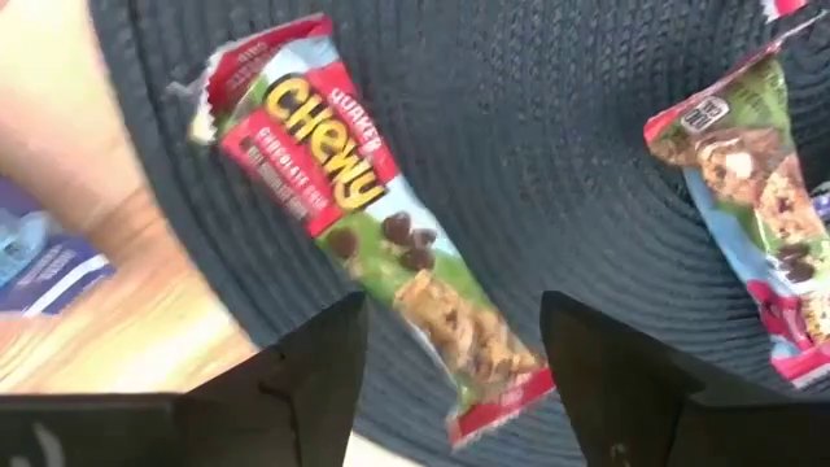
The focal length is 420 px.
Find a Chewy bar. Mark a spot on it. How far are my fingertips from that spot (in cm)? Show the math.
Where the fingertips would meet: at (458, 308), depth ~ 10.9 cm
Chewy bar: at (376, 222), depth ~ 10.1 cm
Forward = object depth - fingertip depth = 10.1 - 10.9 = -0.8 cm
Right of the fingertips ~ -2.0 cm
Down from the fingertips ~ -2.2 cm
Straight-line distance = sqrt(forward**2 + right**2 + down**2) = sqrt((-0.8)**2 + (-2.0)**2 + (-2.2)**2) = 3.1 cm
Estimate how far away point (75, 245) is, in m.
0.102
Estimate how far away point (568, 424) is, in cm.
16.4
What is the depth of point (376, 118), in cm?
11.1
